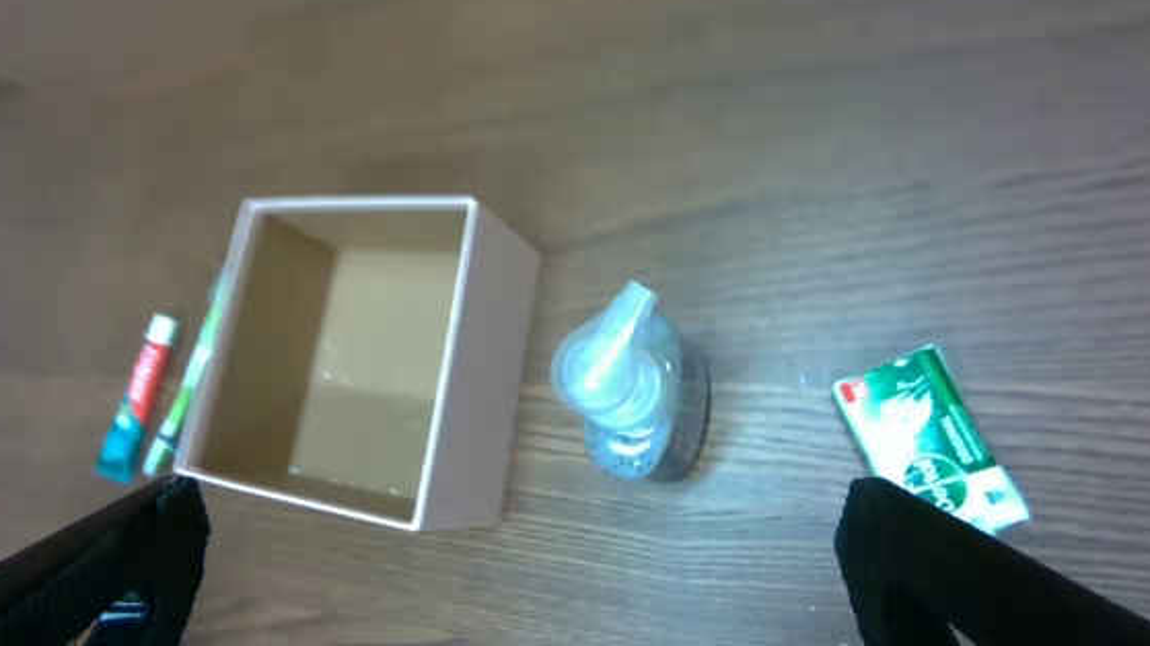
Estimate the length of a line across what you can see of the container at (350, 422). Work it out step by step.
True size ≈ 20.6 cm
Opposite edges: (222, 320), (519, 379)
Size in pixels = √((519 − 222)² + (379 − 320)²) = 303 px
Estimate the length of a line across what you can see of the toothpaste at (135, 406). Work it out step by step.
True size ≈ 14.5 cm
Opposite edges: (112, 477), (166, 317)
Size in pixels = √((166 − 112)² + (477 − 317)²) = 169 px
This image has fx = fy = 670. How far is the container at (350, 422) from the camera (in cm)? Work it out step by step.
Distance from the camera = focal length × true size ÷ size in pixels = 670 × 20.6 ÷ 303 = 45.6 cm
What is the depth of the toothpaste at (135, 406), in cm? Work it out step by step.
Distance from the camera = focal length × true size ÷ size in pixels = 670 × 14.5 ÷ 169 = 57.5 cm
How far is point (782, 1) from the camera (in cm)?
45.2
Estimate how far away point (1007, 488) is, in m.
0.307
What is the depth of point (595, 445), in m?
0.321
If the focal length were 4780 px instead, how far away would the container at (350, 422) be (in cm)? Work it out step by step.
Distance from the camera = focal length × true size ÷ size in pixels = 4780 × 20.6 ÷ 303 = 325.0 cm
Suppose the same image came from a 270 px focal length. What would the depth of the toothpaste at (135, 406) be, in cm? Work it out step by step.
Distance from the camera = focal length × true size ÷ size in pixels = 270 × 14.5 ÷ 169 = 23.2 cm
